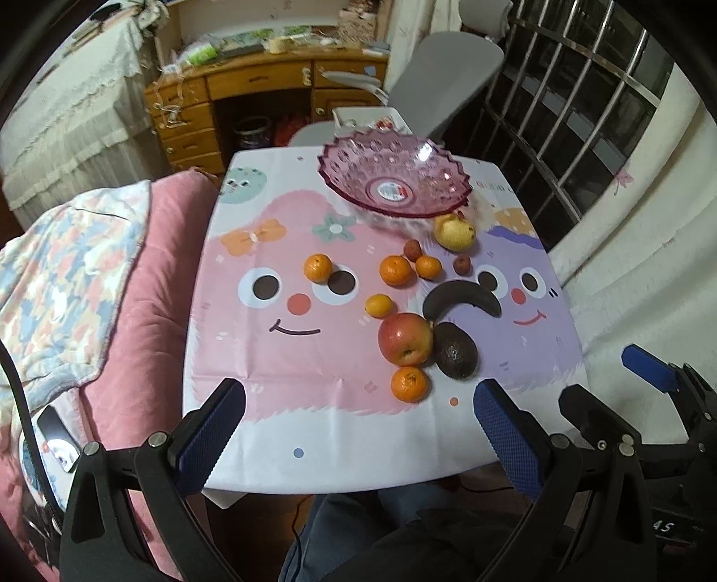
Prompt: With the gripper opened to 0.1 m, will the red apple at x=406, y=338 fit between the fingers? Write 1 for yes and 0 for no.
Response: 1

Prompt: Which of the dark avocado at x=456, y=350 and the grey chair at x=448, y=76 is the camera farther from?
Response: The grey chair

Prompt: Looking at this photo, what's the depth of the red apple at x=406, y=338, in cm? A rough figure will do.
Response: 31 cm

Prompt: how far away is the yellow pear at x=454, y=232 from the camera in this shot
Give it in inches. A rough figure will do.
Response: 16 in

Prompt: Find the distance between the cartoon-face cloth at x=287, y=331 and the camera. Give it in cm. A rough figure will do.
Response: 36 cm

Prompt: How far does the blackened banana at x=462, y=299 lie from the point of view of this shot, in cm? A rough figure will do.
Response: 39 cm

